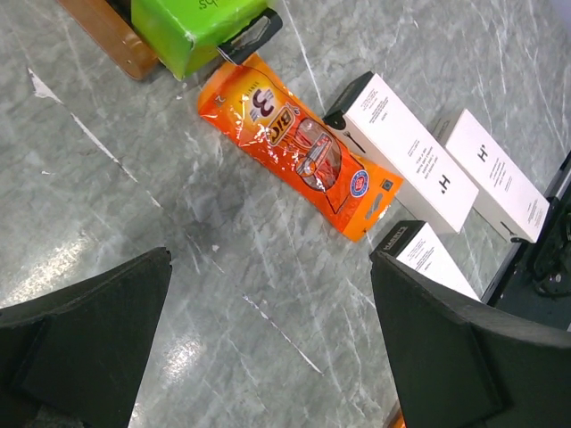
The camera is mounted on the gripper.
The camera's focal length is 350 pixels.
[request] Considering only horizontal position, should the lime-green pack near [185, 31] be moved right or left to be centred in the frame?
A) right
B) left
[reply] A
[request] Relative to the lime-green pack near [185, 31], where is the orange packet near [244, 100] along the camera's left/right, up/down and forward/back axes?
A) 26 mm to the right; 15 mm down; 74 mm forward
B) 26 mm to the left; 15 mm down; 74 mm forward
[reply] A
